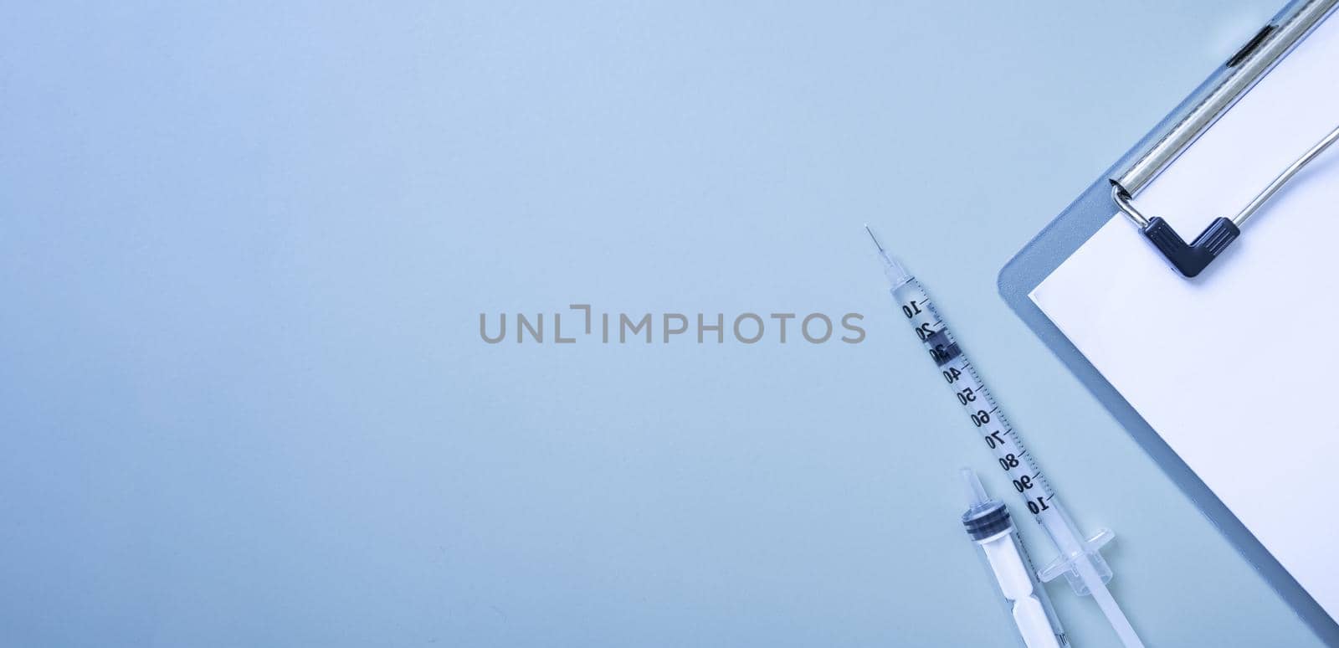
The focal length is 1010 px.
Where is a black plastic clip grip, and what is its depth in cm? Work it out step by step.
Pixel: (1175, 243)
Opposite edges: (1111, 198), (1220, 254)
Apparent size = sqrt((1220 - 1111)^2 + (254 - 198)^2) = 123 px
True size: about 2.7 cm
Distance from the camera = focal length * true size / apparent size = 1010 * 2.7 / 123 = 22.2 cm
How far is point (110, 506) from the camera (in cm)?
26.1
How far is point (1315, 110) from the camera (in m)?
0.22
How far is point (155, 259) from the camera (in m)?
0.26
